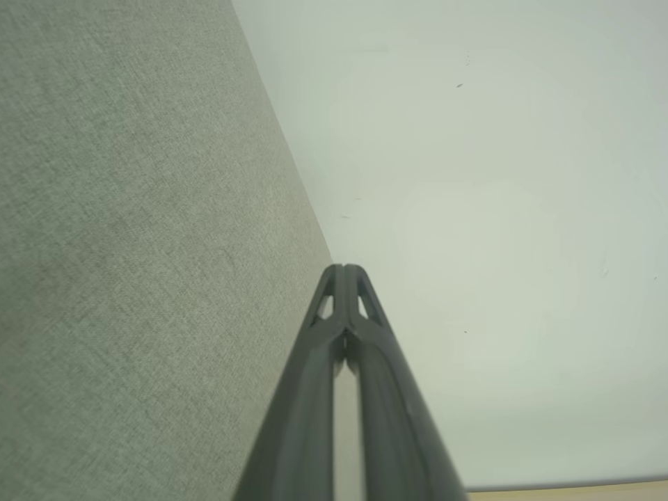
Operator: Which is at a greater distance from the camera, the spot at pixel (90, 362) or the spot at pixel (452, 245)? Tell me briefly.
Robot: Probably the spot at pixel (452, 245).
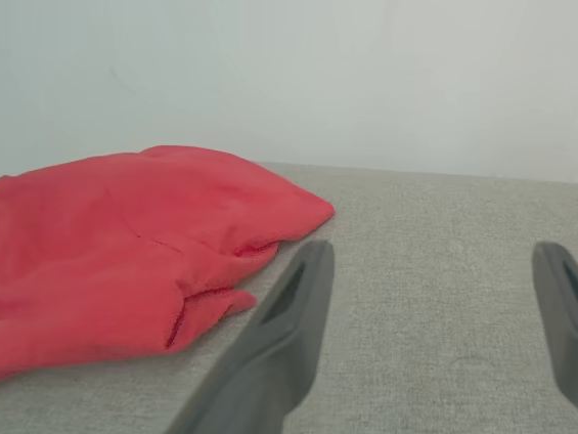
Operator: Which is at a greater distance from the camera, the spot at pixel (297, 211) or the spot at pixel (452, 310)? Tell me briefly.
Robot: Probably the spot at pixel (297, 211).
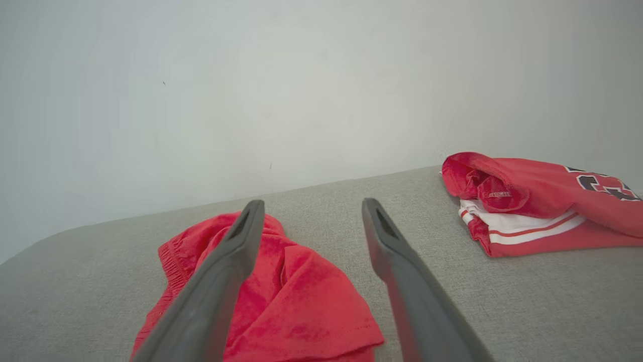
Operator: Which is at a greater distance from the camera, the spot at pixel (55, 168) or the spot at pixel (485, 91)? Tell me briefly.
Robot: Probably the spot at pixel (55, 168).
